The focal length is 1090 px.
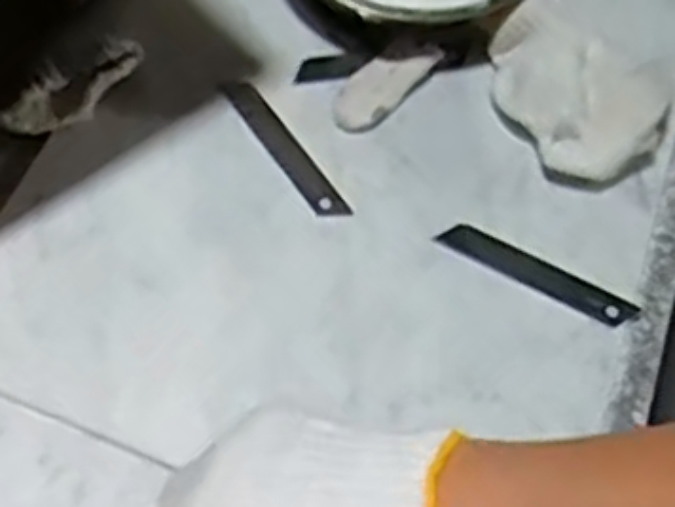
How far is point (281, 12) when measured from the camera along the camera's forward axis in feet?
2.021

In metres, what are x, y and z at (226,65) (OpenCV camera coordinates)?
(-0.061, -0.104, 0.592)

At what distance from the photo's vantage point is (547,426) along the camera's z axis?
517 millimetres

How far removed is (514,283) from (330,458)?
0.197m

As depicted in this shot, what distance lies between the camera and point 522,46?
57.9 cm

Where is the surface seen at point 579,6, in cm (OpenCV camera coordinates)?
(13.9, -14.3, 62.8)

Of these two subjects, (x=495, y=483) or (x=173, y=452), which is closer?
(x=495, y=483)

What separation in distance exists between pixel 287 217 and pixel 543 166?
13.8cm

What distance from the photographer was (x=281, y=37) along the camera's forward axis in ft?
1.992

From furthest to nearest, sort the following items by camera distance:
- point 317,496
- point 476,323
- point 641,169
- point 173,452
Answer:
1. point 641,169
2. point 476,323
3. point 173,452
4. point 317,496

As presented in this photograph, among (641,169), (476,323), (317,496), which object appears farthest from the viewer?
(641,169)

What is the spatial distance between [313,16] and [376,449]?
314mm

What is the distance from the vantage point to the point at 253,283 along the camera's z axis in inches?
20.66

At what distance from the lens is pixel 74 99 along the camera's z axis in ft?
1.839

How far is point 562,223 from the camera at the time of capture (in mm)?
566

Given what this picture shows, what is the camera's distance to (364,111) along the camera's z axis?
0.578 meters

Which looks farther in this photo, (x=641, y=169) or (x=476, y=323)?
(x=641, y=169)

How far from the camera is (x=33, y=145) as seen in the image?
555 mm

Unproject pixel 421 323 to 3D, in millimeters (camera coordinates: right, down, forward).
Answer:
(40, 33, 527)

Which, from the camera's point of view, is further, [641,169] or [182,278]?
[641,169]

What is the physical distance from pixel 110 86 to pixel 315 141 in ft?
0.369

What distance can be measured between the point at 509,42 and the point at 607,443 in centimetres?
27.1

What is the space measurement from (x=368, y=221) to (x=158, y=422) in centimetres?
14.9
